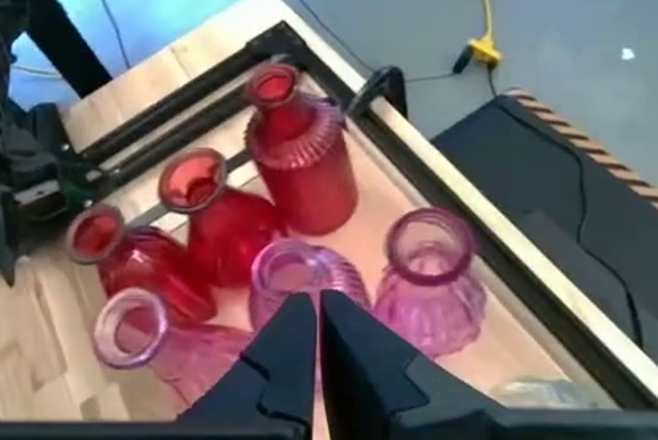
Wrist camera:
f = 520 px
Hey, how wide's the vertically ribbed red vase at [295, 145] (cm)? about 5.6 cm
Tell me which of the pink vase at [430, 296] and the vertically ribbed red vase at [295, 145] is more distant from the lens. the vertically ribbed red vase
